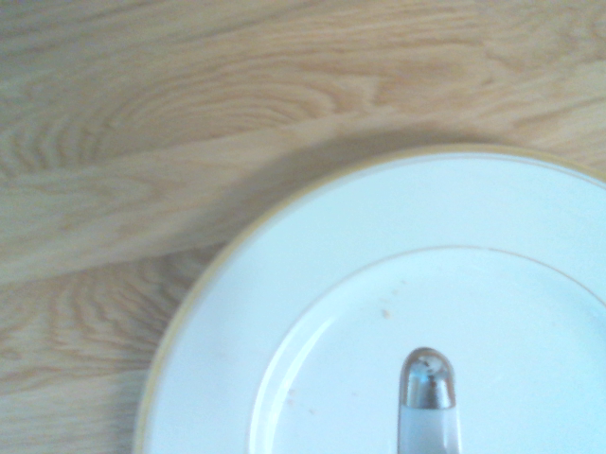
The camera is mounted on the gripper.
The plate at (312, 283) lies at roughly 23.8cm from the camera.
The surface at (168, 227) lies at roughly 26.4cm from the camera.
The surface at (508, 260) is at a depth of 23.8cm.
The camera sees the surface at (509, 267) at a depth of 23.8cm.
